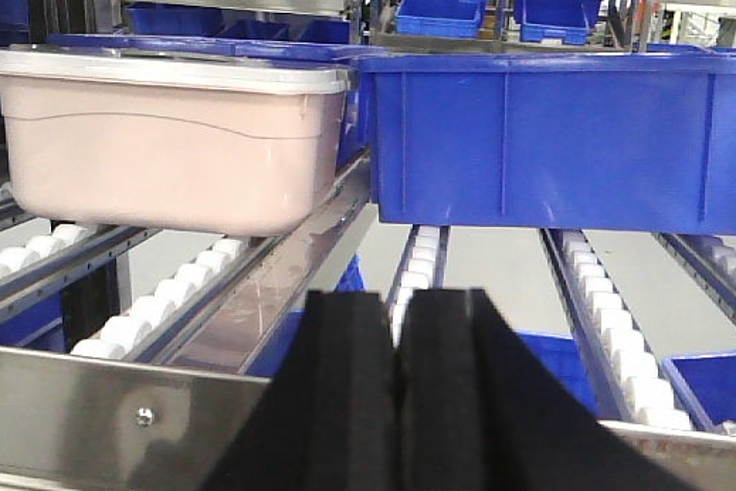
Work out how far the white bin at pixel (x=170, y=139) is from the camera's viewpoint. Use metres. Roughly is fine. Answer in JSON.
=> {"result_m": 0.60}
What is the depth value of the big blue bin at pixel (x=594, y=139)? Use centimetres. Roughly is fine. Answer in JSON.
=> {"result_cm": 67}
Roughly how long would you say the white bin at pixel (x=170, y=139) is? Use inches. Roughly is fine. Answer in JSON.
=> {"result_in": 11}
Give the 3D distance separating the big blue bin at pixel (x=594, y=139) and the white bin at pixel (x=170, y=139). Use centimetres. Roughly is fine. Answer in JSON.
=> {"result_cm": 39}
